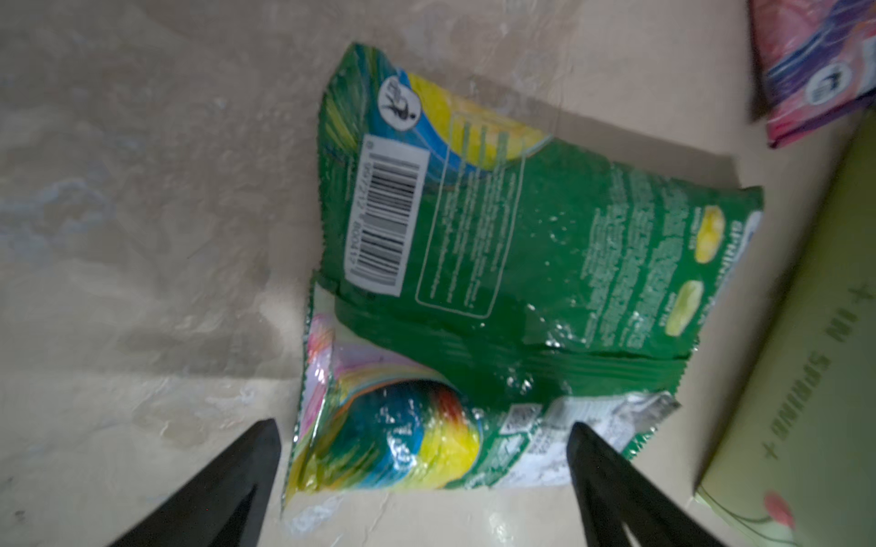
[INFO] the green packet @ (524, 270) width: 130 mm.
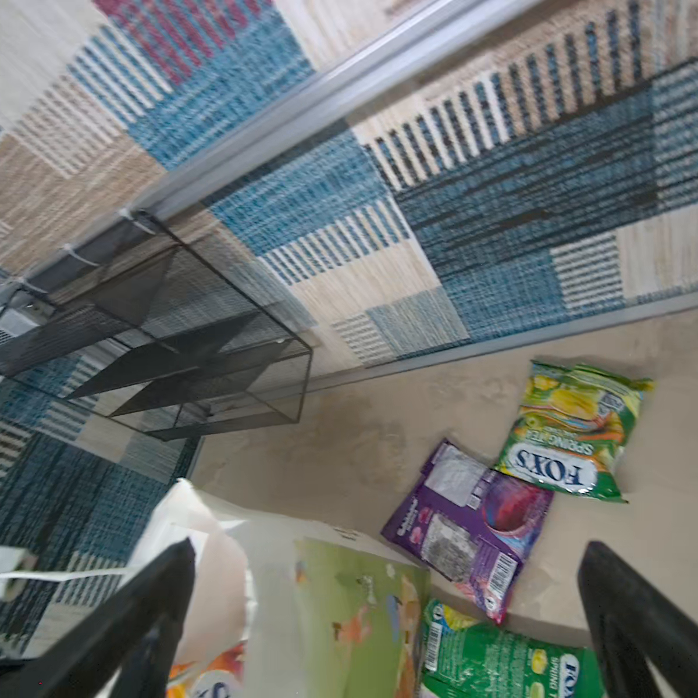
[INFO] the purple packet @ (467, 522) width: 146 mm.
